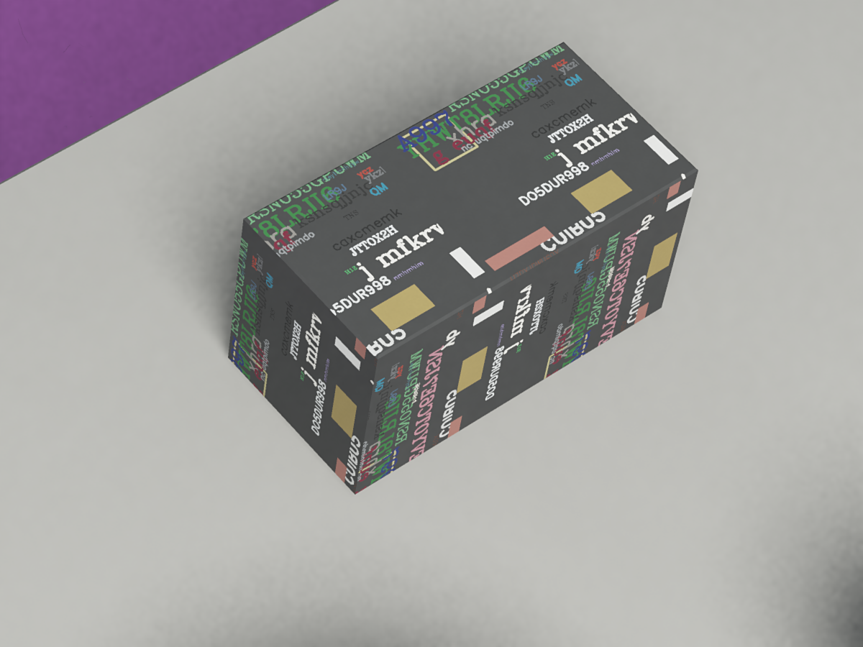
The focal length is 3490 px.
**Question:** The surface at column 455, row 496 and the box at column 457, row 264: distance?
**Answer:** approximately 7.9 centimetres

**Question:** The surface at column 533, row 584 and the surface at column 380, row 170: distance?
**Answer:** approximately 13.4 centimetres

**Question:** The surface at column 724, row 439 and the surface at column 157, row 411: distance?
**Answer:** approximately 17.9 centimetres

